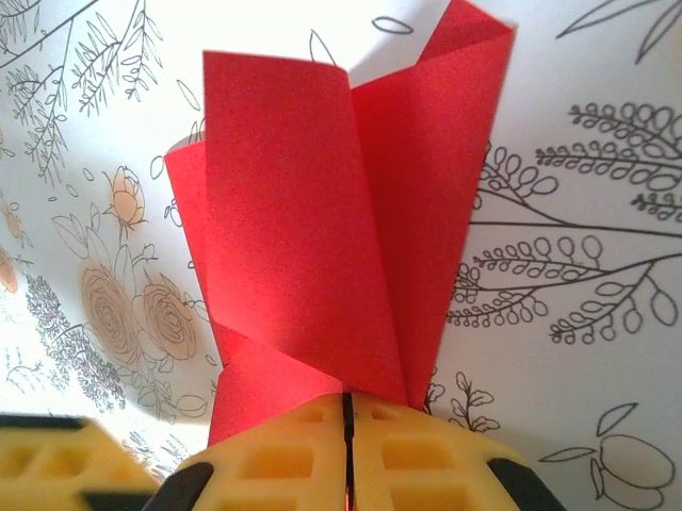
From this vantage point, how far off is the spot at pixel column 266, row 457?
About 0.069 metres.
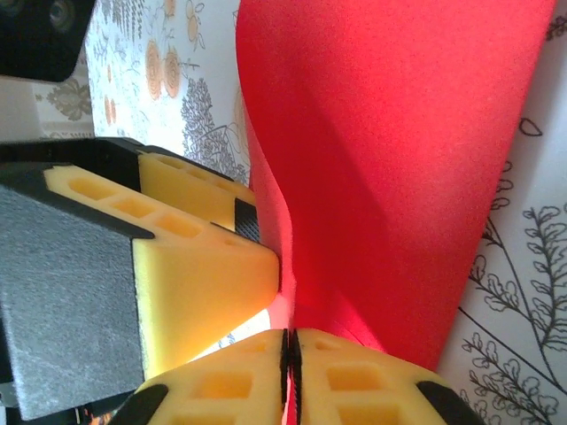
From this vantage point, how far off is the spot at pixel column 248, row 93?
About 0.115 metres.
